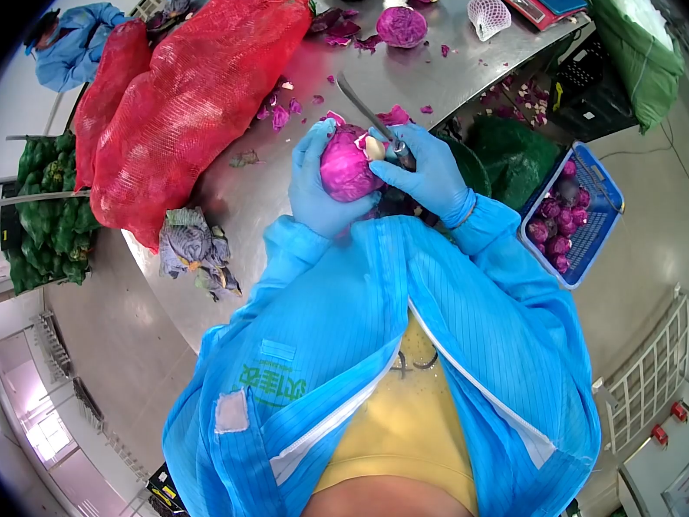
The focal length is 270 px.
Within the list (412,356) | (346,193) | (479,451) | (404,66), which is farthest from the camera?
(404,66)

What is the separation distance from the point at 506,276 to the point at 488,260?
3.5 cm

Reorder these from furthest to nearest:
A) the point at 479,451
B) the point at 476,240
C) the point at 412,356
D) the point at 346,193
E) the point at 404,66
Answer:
the point at 404,66, the point at 346,193, the point at 476,240, the point at 412,356, the point at 479,451

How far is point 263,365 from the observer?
7.42 inches

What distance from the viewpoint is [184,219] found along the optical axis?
60.5 centimetres

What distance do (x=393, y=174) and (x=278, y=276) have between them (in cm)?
20.4

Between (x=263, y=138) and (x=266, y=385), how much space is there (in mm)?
652

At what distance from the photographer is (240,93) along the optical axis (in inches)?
20.00

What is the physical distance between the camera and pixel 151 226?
72.0 cm

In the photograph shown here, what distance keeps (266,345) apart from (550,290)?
1.237 ft

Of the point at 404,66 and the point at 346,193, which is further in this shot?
the point at 404,66

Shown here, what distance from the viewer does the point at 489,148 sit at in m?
1.019

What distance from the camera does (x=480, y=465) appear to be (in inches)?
4.50

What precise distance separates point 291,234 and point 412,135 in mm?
194

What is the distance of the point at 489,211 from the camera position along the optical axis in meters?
0.292

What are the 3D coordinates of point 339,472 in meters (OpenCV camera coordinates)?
(-0.006, 0.133, 0.129)

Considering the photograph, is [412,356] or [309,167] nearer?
[412,356]

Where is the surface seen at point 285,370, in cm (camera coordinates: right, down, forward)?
(-4.5, 8.3, 18.7)

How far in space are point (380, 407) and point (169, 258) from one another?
0.717m

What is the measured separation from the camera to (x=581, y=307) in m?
1.350

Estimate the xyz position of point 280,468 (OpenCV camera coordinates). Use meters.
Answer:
(-0.040, 0.120, 0.117)

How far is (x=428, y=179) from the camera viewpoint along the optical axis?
11.34 inches

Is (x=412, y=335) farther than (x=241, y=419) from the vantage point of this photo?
Yes
